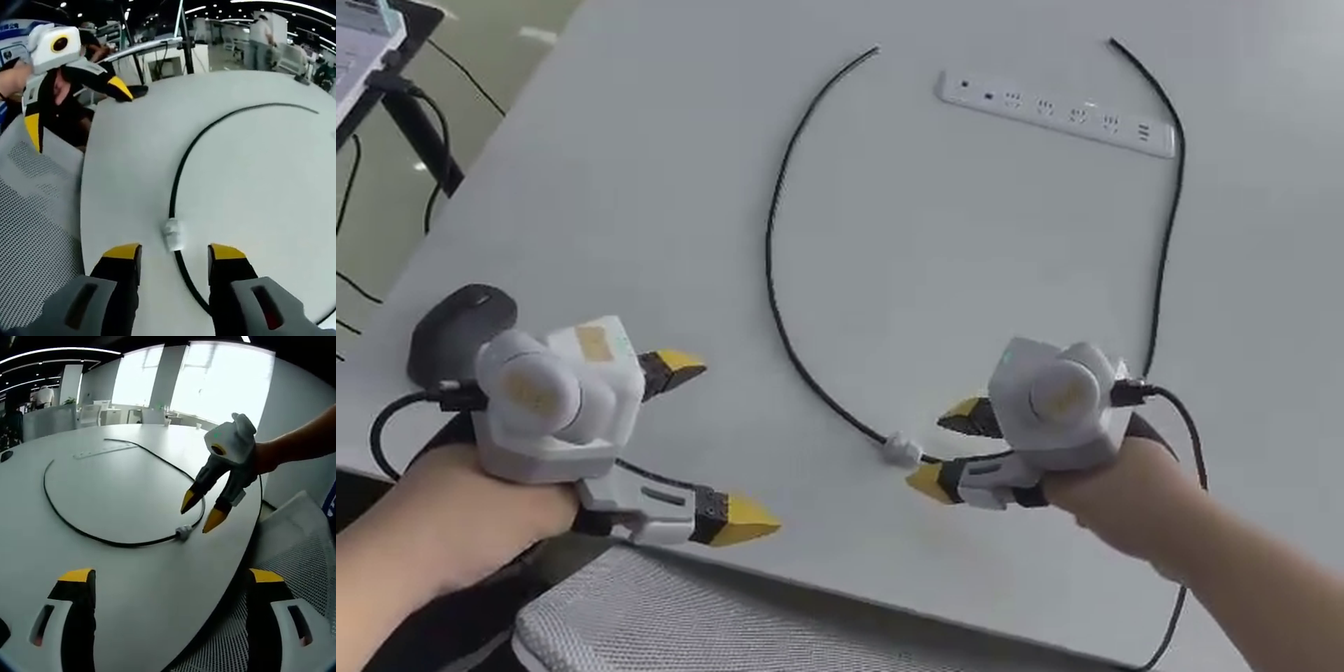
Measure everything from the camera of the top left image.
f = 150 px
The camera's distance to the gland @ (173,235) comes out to 131mm.
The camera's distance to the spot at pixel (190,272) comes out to 116mm.
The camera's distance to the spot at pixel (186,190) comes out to 176mm.
